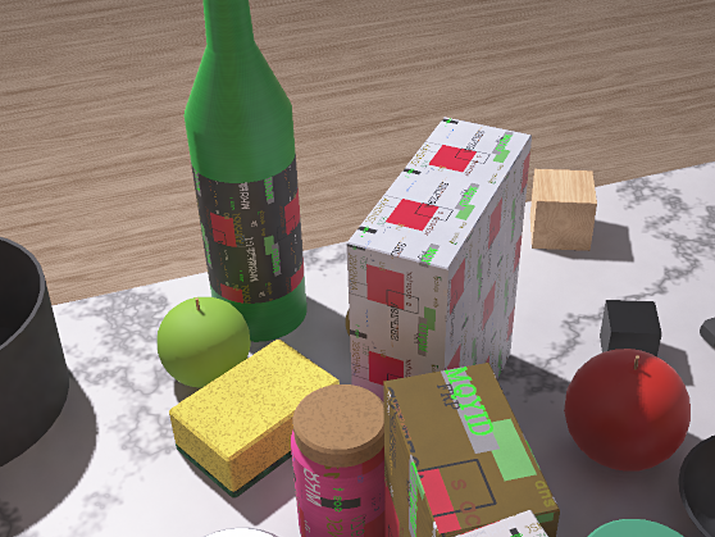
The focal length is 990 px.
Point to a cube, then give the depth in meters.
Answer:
(563, 209), 0.845 meters

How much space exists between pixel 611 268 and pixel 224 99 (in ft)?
1.23

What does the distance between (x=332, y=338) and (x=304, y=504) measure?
208 millimetres

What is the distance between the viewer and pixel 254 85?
2.190ft

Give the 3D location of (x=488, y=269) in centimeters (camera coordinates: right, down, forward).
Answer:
(8.3, 0.1, 62.9)

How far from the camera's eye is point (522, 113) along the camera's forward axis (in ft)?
7.75

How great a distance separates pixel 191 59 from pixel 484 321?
6.948 feet

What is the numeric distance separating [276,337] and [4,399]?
0.699 feet

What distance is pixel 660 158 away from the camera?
2193mm

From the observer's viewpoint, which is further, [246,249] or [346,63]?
[346,63]

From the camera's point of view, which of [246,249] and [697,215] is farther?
[697,215]

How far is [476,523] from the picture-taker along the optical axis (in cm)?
45.6

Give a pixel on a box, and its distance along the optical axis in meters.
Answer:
(452,468), 0.482 meters

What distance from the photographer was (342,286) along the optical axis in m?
0.84

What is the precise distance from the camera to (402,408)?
51.5 centimetres

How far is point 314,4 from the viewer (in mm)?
2884

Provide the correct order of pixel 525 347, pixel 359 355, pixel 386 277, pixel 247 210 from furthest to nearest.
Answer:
1. pixel 525 347
2. pixel 247 210
3. pixel 359 355
4. pixel 386 277

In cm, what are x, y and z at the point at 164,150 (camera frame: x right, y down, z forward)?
(-43.9, -26.8, 226.6)

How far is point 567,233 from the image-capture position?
860 mm
